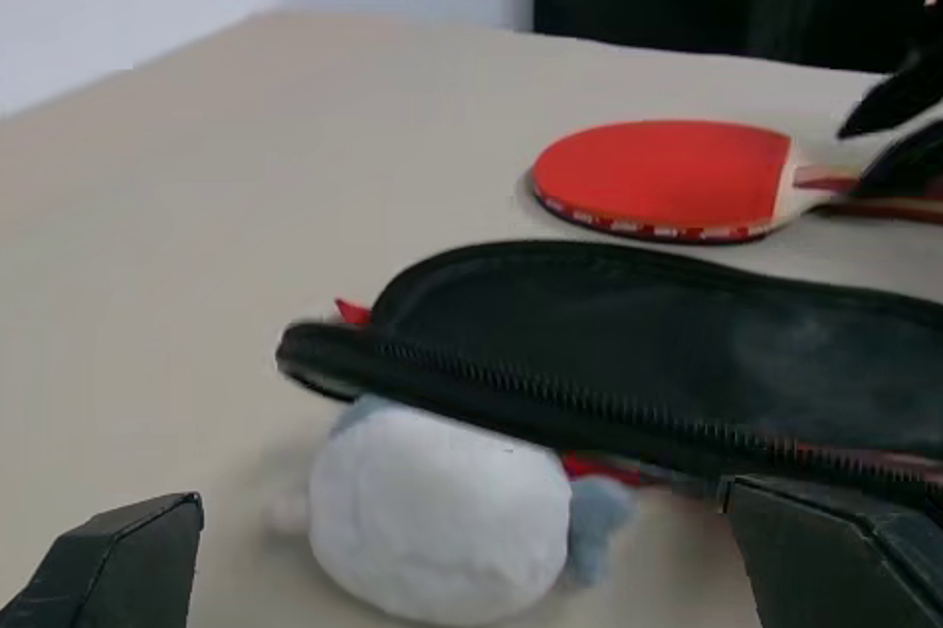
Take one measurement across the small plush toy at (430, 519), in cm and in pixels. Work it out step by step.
Physical size ~ 8.3 cm
Edge pixels: (310, 479), (601, 576)
Apparent size = sqrt((601 - 310)**2 + (576 - 479)**2) = 307 px
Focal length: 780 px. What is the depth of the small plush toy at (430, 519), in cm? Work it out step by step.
Distance from the camera = focal length * physical size / apparent size = 780 * 8.3 / 307 = 21.1 cm
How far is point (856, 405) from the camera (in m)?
0.278
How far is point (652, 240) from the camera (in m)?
0.395
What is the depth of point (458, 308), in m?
0.341
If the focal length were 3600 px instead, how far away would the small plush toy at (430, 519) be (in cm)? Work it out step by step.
Distance from the camera = focal length * physical size / apparent size = 3600 * 8.3 / 307 = 97.3 cm
